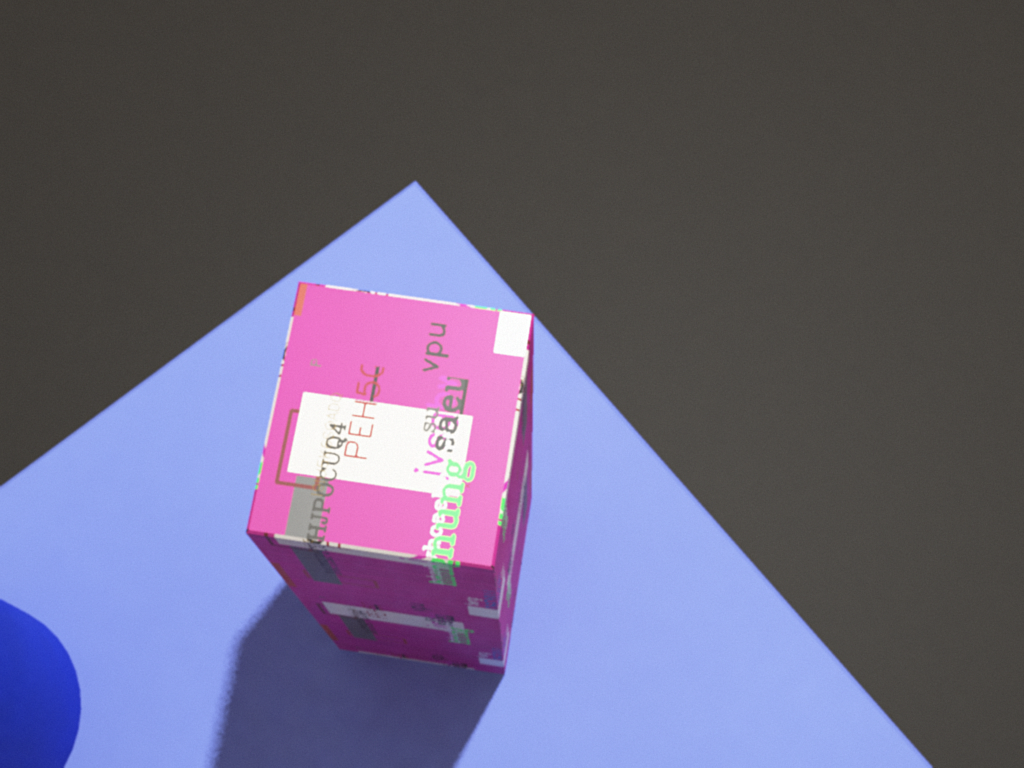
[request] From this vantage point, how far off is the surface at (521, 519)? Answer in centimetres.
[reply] 55.5 cm
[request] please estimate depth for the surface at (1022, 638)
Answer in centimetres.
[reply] 132.9 cm
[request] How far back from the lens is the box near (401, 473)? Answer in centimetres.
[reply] 41.5 cm
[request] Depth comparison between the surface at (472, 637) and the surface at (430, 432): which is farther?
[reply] The surface at (472, 637)
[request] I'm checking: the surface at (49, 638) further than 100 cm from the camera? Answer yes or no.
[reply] No
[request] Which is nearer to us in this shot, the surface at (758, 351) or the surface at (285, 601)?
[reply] The surface at (285, 601)
